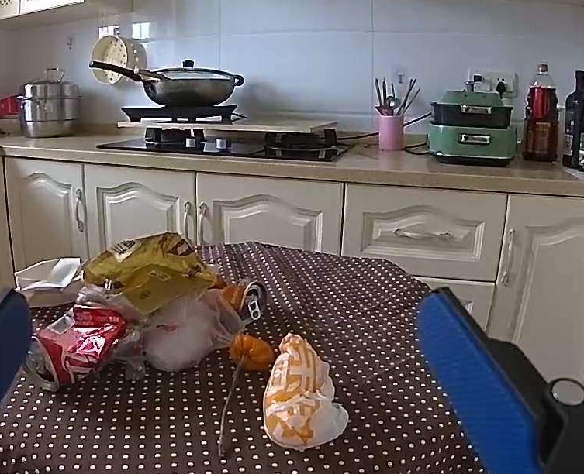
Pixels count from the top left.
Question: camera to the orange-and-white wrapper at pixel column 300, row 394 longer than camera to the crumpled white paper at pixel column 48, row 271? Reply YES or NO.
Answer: NO

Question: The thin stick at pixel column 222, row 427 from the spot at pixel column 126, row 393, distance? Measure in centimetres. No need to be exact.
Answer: Looks like 10cm.

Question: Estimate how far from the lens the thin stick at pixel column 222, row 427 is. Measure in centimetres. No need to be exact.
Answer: Maybe 36cm.

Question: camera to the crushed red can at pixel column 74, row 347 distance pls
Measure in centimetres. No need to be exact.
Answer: It's about 38cm away.

